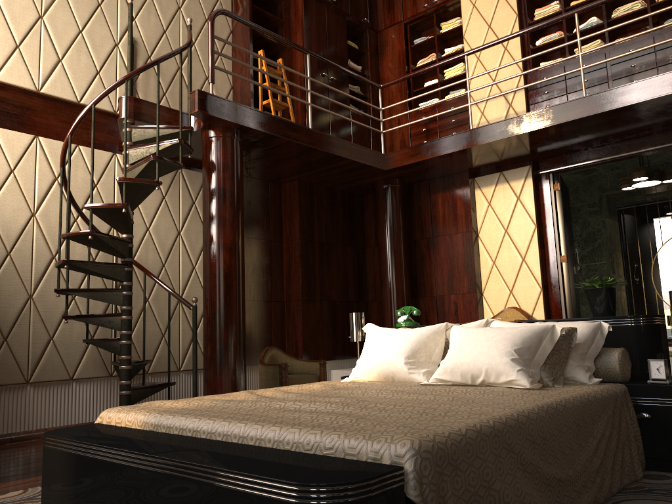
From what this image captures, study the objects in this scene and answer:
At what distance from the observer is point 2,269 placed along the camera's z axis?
396cm

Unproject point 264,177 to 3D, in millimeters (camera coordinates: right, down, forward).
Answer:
(-707, -739, 5777)

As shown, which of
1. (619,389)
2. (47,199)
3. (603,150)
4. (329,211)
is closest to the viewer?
(619,389)

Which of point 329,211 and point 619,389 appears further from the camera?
point 329,211

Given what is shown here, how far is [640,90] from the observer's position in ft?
13.8

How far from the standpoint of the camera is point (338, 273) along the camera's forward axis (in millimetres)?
6195

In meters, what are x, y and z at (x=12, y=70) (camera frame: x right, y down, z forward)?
(-2.32, -1.30, 4.16)

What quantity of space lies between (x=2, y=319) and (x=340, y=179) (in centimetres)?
329

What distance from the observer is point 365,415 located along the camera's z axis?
5.73 ft

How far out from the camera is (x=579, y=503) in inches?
73.8

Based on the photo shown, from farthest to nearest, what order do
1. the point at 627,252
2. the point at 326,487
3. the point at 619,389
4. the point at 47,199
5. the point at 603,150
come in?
the point at 627,252
the point at 603,150
the point at 47,199
the point at 619,389
the point at 326,487

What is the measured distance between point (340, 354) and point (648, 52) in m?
3.95

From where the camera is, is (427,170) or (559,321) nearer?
(559,321)

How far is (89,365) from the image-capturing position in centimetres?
432

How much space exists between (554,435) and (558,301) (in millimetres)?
3768

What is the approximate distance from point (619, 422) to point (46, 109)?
4.30m

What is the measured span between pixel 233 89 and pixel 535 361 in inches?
169

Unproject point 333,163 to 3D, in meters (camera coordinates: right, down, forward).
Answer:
(-0.03, -0.82, 5.38)

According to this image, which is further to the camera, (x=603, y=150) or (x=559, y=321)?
(x=603, y=150)

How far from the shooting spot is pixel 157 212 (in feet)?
16.2

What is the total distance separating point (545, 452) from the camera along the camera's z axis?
175 cm

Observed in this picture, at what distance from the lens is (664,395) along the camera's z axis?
2418 mm

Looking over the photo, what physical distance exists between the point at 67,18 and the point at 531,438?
454 centimetres
